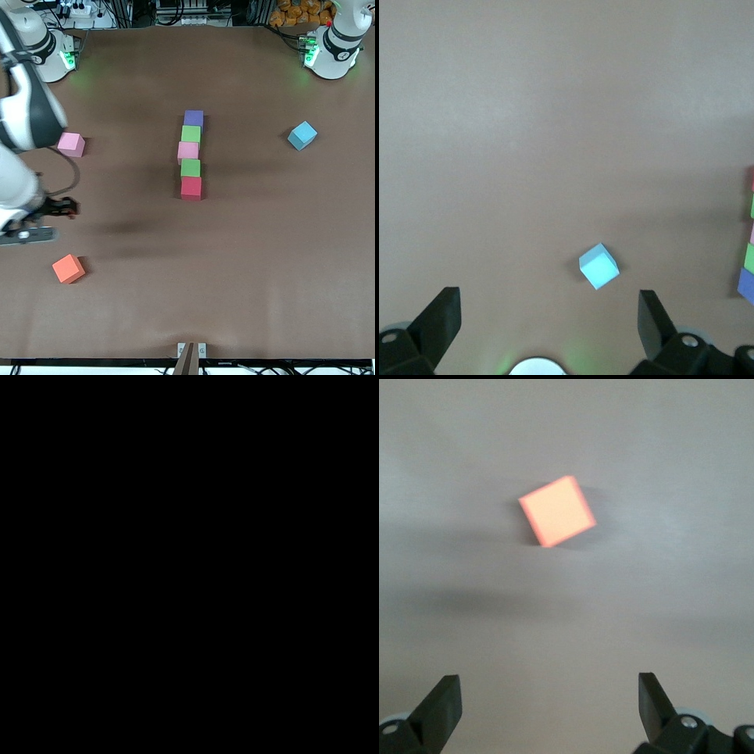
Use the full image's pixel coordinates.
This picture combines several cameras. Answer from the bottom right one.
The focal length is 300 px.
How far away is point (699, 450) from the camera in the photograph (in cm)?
39.5

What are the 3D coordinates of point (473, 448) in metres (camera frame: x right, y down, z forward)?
(-0.117, -0.148, 0.379)

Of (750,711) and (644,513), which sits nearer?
(644,513)

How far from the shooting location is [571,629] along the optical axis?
0.413 metres

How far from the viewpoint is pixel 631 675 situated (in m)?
0.426

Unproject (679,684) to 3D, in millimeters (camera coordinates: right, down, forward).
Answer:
(163, 171, 432)

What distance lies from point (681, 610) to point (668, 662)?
0.077 m

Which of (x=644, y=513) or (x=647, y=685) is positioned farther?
(x=644, y=513)

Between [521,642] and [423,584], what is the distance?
15.0 cm

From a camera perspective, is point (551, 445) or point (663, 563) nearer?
point (551, 445)

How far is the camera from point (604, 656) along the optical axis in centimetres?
42.0

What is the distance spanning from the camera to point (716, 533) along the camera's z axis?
1.342ft

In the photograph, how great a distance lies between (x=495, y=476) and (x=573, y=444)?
109 mm

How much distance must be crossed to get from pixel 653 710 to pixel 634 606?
0.982 feet

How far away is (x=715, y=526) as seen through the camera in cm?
40.8

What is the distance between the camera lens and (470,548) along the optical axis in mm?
393

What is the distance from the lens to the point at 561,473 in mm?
389
